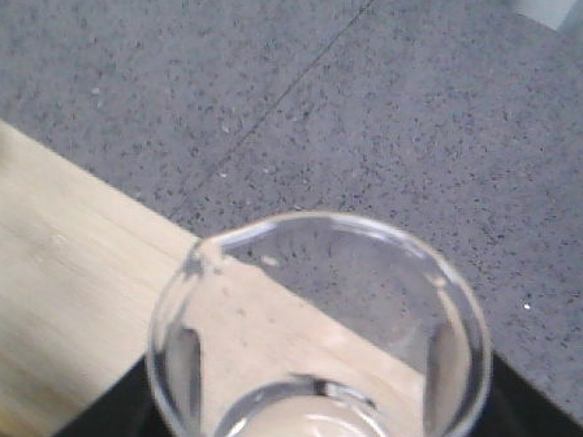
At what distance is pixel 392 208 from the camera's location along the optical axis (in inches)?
14.88

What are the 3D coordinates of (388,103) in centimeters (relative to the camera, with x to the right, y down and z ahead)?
(6.6, -7.8, 42.8)

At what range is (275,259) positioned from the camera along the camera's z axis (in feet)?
0.355

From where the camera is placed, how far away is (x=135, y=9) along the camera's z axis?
0.448m

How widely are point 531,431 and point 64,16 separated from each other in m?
0.431

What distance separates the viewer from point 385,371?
5.09 inches

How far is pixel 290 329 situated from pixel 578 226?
1.042 feet

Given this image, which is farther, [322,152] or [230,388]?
[322,152]

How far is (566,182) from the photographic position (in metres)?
0.406

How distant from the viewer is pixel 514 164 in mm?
410

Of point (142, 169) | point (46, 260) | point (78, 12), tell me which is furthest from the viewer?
point (78, 12)

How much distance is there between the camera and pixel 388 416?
0.129 meters

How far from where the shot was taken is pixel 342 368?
131 millimetres

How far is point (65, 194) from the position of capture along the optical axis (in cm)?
33.2

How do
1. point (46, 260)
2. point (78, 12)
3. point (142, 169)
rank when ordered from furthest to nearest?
point (78, 12)
point (142, 169)
point (46, 260)

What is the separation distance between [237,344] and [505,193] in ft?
1.036

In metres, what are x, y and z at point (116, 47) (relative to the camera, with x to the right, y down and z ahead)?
(-0.115, -0.113, 0.425)

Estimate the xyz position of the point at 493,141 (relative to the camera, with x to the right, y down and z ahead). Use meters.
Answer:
(0.135, -0.052, 0.420)

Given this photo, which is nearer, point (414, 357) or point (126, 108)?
point (414, 357)

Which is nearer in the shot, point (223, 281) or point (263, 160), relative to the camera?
point (223, 281)

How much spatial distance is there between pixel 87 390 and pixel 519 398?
0.233 meters

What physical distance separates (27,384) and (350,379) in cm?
19.8

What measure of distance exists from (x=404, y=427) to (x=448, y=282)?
44 millimetres
